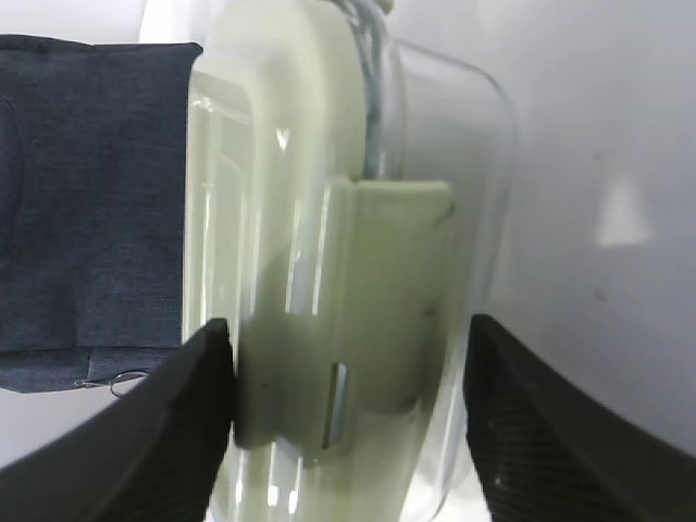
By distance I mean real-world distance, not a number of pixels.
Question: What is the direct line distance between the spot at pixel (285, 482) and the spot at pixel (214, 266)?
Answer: They're about 2.4 inches apart.

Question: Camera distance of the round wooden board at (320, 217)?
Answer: I can't answer that: there isn't a round wooden board in the photo.

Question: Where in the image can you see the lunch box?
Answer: (359, 249)

